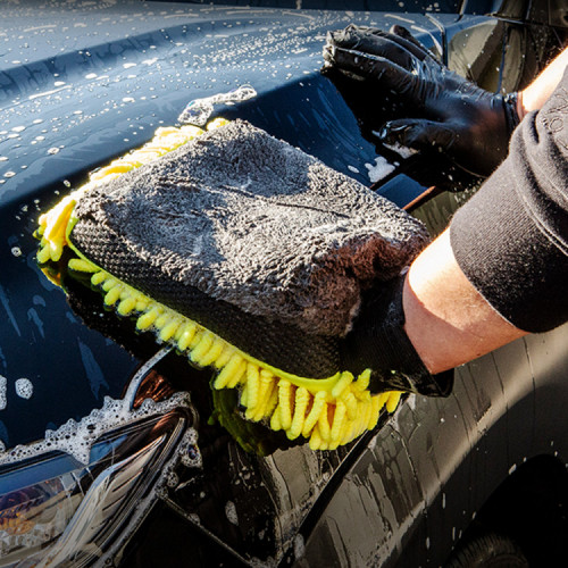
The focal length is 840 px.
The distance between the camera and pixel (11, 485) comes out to 44 centimeters.
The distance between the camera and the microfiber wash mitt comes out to 49 centimeters.
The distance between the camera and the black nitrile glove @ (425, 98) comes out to 77 centimeters.
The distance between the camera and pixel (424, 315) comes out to 50 centimeters.
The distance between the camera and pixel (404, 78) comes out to 75 centimeters.
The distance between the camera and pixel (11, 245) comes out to 53 centimeters.
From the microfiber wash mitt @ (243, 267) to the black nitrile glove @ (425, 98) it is 36 centimeters.
